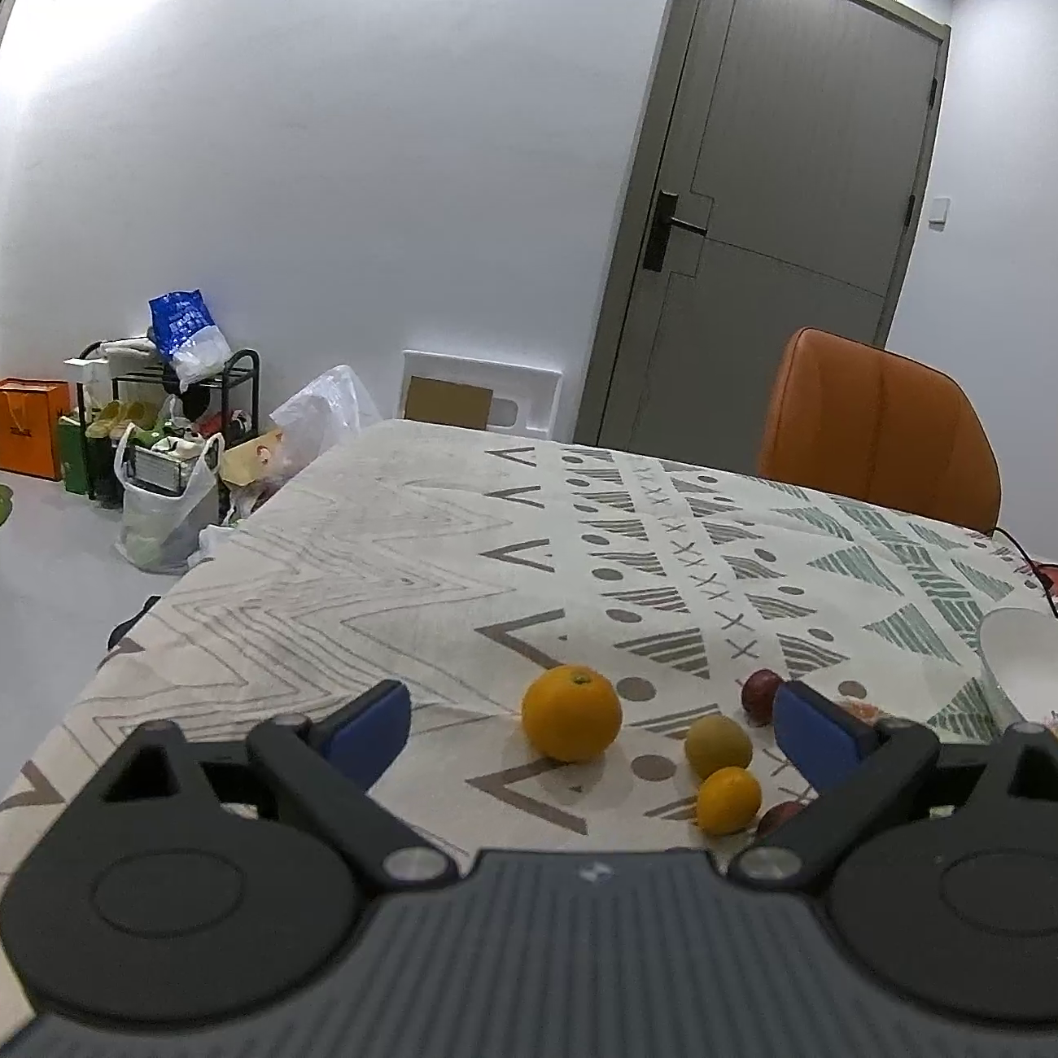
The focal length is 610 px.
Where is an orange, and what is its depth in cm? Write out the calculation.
Pixel: (571, 713)
Opposite edges: (520, 716), (622, 711)
Size in the image = sqrt((622 - 520)^2 + (716 - 711)^2) = 102 px
Physical size: about 3.8 cm
Depth = focal length * physical size / size in the image = 610 * 3.8 / 102 = 22.7 cm
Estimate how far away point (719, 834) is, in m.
0.199
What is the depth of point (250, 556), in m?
0.288
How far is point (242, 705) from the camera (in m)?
0.202
